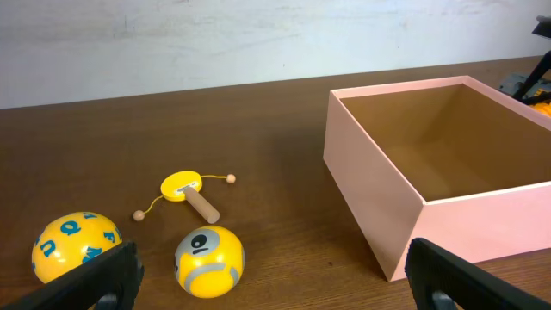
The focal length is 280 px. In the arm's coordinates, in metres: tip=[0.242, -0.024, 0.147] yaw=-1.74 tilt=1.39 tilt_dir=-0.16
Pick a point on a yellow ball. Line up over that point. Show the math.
Yellow ball: pixel (81, 235)
Going straight down, the gripper lands: below the picture
Gap right in the picture: about -0.160 m
Gap up in the picture: about 0.083 m
Picture right, in the arm's axes = (cos(yaw), sin(yaw)) = (cos(-1.74), sin(-1.74)) = (-0.168, -0.986)
Picture up, in the arm's axes = (-sin(yaw), cos(yaw)) = (0.986, -0.168)
Move = gap right * picture right + gap up * picture up = -0.160 * (-0.168, -0.986) + 0.083 * (0.986, -0.168) = (0.109, 0.144) m
Goal = tip + move = (0.242, -0.024) + (0.109, 0.144) = (0.351, 0.120) m
Distance to move = sqrt(0.109^2 + 0.144^2) = 0.181 m
Lined up before moving (within 0.02 m)? 0.181 >= 0.02, so no
